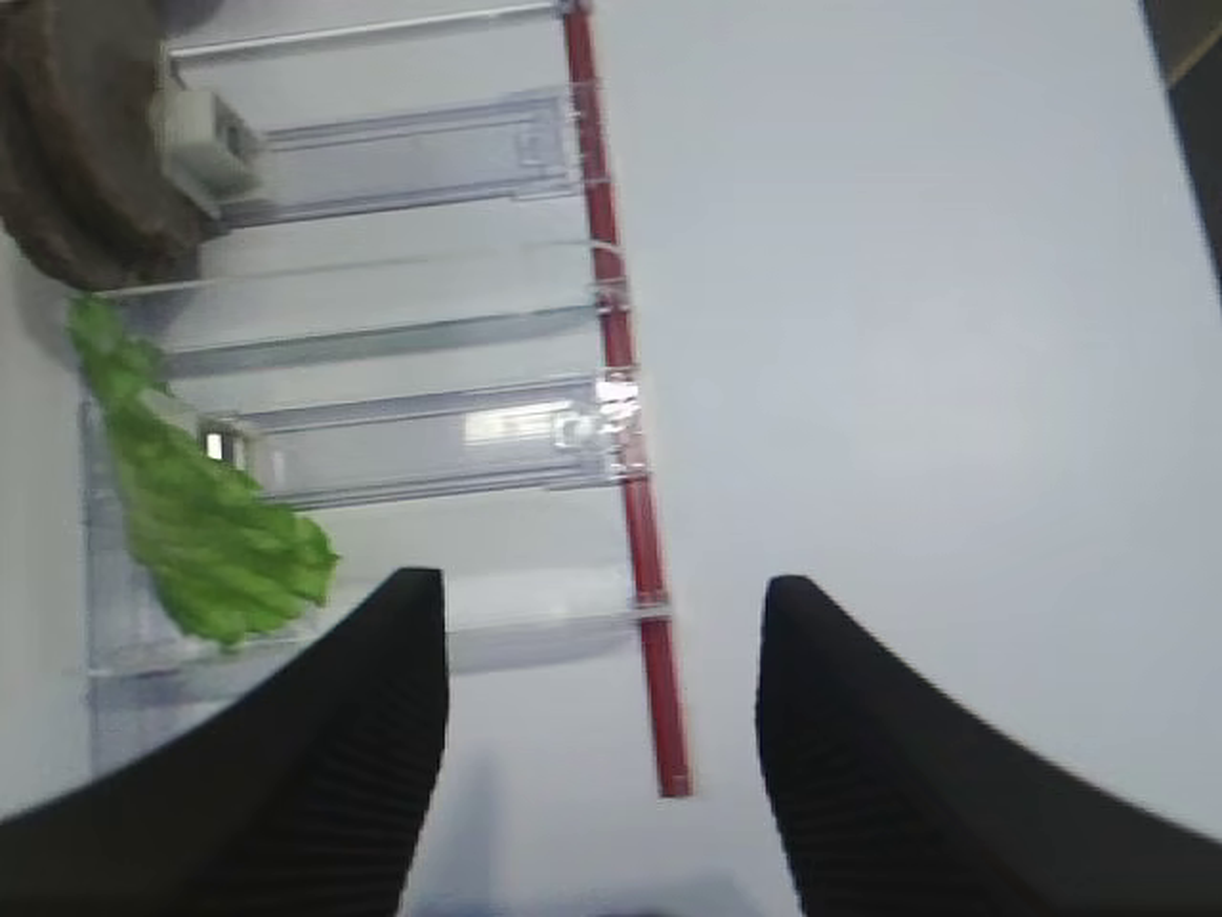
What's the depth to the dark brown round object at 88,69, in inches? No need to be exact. roughly 11 inches
